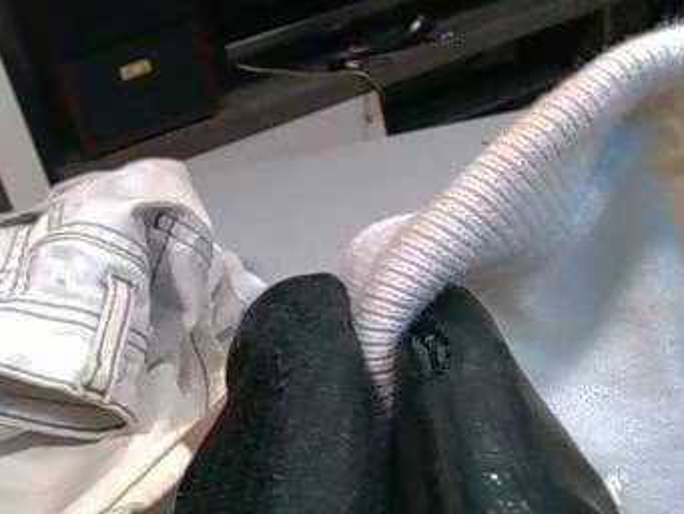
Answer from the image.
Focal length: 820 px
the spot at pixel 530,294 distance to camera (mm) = 98
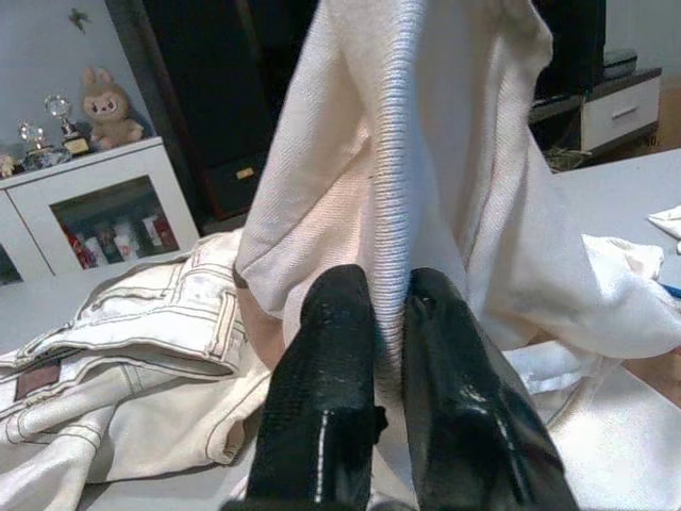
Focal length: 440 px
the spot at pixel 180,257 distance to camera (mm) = 393
